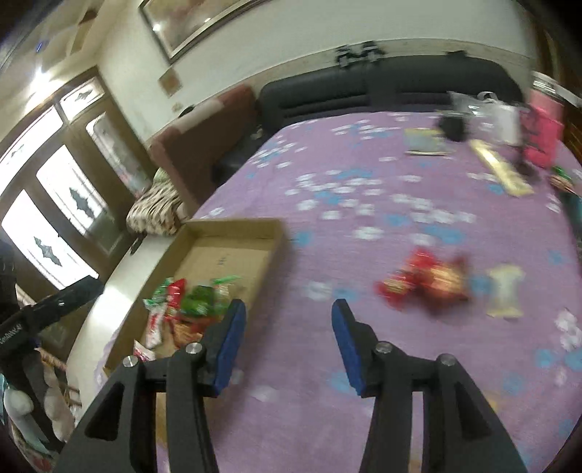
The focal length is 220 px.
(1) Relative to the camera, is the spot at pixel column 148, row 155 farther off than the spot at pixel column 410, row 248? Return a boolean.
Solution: True
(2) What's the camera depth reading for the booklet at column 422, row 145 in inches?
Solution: 13.2 inches
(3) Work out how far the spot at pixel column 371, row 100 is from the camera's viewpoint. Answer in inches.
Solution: 41.4 inches
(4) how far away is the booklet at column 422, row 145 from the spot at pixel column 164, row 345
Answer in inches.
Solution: 21.1 inches
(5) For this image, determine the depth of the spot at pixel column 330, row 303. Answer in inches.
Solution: 8.7 inches
